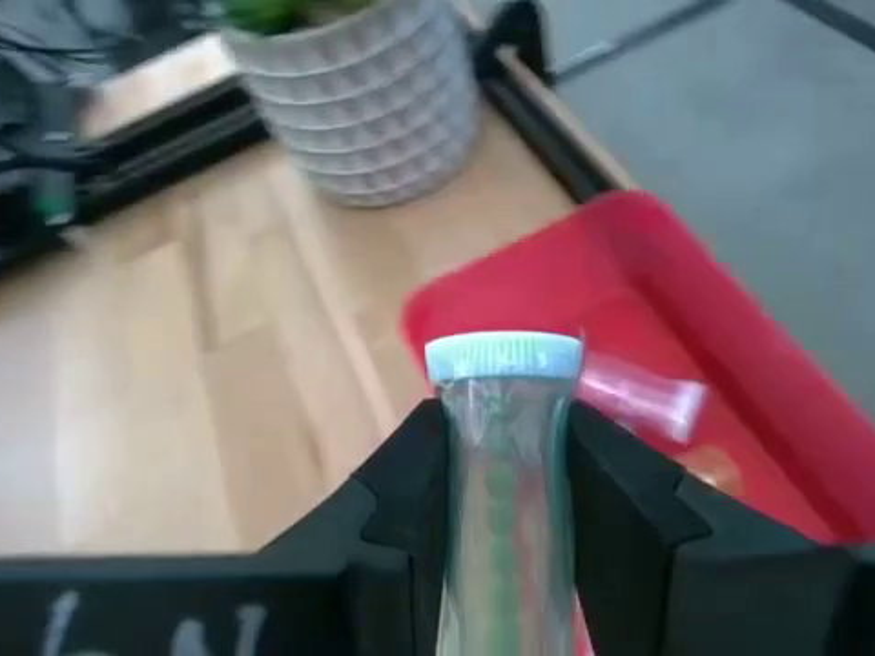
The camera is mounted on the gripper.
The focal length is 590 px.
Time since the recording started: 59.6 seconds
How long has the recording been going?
The recording has been going for 59.6 seconds.
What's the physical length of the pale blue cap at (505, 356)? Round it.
1 inch
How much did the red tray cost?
The photo can't show what the red tray cost.
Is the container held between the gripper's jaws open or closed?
Closed
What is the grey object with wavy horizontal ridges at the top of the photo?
It is a plant pot with something green in it.
